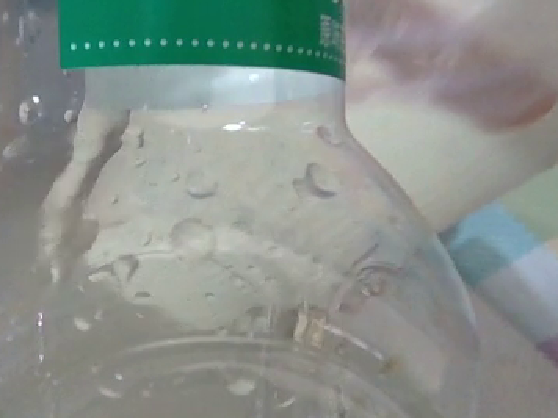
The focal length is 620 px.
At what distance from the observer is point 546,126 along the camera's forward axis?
252 millimetres

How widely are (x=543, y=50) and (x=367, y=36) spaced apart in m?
0.056

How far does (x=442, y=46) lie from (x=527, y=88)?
0.038m

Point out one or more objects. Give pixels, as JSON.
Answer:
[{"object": "green-label bottle", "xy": [184, 332]}]

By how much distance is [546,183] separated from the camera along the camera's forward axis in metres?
0.559

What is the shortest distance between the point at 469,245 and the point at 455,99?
0.404 metres

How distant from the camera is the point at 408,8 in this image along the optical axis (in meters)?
0.203

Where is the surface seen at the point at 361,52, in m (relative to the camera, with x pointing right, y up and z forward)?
(0.027, 0.053, 0.218)

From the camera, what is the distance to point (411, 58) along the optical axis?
21.9 centimetres

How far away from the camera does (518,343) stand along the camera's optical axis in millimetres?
621

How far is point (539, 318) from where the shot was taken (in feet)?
2.062

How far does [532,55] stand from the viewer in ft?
0.710

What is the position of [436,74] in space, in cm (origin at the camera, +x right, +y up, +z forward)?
(5.3, 4.6, 22.4)

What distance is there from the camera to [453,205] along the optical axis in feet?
0.988

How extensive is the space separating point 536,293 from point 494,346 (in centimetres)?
6.7
